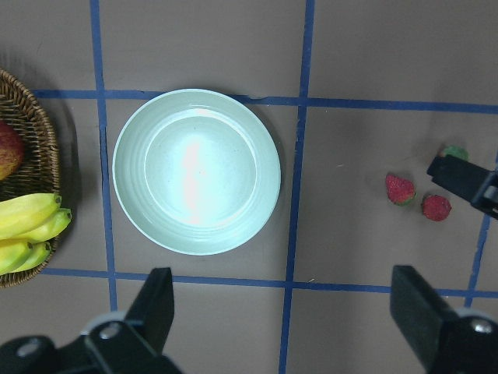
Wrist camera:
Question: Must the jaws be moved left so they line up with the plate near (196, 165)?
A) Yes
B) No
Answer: A

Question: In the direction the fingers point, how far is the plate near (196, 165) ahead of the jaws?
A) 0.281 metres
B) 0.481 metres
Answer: A

